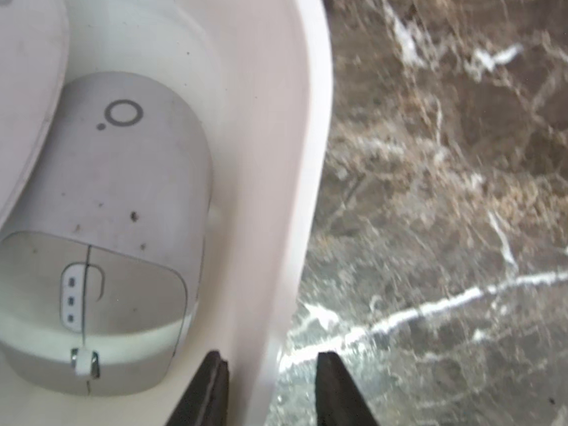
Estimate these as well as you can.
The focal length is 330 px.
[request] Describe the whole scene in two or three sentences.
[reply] A pale, smooth-walled open container fills the left side of the view and holds a grey rounded object with a small dark ring on it, with part of another pale rounded item at the upper left. The container rests on a brown and grey marble-patterned surface with white veins. Two dark gripper fingertips reach in from the bottom edge, one on each side of the container's rim.
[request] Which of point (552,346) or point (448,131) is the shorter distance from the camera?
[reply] point (448,131)
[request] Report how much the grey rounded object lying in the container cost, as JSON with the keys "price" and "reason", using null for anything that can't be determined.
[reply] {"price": null, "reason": "The photo doesn't show what the object cost."}
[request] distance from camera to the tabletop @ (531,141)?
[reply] 175 millimetres
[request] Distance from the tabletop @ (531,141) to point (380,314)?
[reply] 115 millimetres
